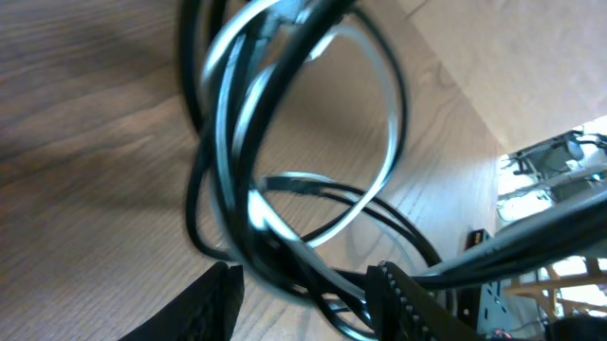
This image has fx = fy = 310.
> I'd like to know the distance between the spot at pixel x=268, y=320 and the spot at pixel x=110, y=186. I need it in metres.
About 0.155 metres.
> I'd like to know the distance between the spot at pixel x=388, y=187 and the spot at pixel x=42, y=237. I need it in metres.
About 0.346 metres.
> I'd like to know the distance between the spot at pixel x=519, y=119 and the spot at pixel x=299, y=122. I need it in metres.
About 0.611 metres.
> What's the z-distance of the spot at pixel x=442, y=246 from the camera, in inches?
17.0 inches from the camera.
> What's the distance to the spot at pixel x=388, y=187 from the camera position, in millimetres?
Around 404 millimetres.
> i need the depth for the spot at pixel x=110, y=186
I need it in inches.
Depth: 8.3 inches.
